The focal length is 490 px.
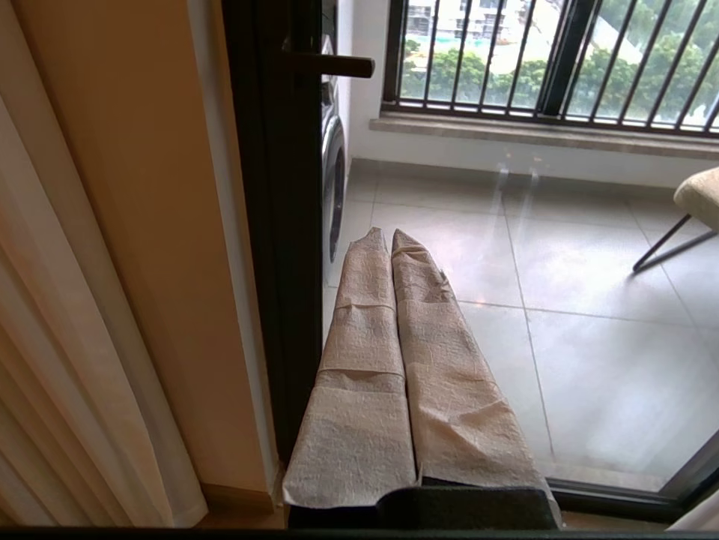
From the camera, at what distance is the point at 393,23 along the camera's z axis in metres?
1.94

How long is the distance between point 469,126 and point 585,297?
86.0 centimetres

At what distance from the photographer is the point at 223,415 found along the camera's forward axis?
2.953ft

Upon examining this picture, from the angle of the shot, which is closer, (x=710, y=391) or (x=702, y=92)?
(x=710, y=391)

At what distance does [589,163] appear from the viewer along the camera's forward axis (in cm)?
210.1

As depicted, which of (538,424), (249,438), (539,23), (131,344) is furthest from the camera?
(539,23)

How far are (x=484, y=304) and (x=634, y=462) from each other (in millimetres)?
622

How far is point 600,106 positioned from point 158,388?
2031 mm

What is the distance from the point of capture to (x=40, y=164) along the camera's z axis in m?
0.52

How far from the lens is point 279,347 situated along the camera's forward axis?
2.926ft

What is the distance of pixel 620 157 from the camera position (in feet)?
6.77

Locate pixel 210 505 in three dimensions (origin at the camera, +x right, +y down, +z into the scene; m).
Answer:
(-0.351, 0.557, 1.117)

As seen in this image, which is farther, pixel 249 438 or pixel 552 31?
pixel 552 31

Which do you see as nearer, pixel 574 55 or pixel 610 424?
pixel 610 424

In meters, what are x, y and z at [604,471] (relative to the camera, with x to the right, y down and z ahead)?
(0.637, 0.525, 1.256)

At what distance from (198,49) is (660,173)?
7.044 ft

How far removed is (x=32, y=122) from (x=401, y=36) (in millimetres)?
1742

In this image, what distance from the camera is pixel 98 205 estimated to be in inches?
24.24

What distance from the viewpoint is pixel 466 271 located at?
1.77 m

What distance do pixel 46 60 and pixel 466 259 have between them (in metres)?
1.51

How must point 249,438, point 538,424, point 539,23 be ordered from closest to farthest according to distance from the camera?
1. point 249,438
2. point 538,424
3. point 539,23

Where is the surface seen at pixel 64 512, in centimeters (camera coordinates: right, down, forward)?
(-53.6, 44.2, 85.3)

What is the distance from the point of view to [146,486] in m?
0.86
